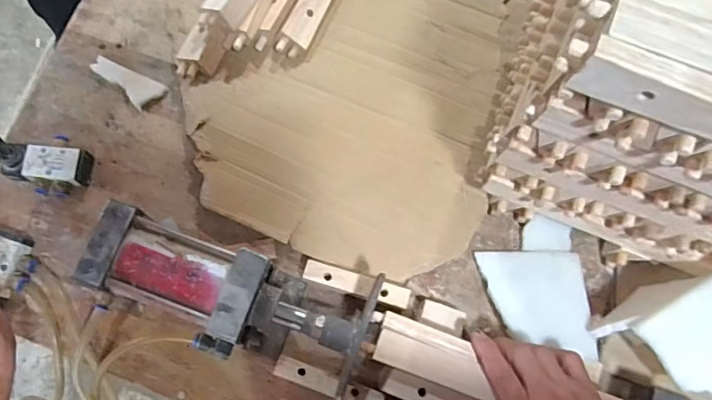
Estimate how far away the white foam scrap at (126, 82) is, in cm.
65.2
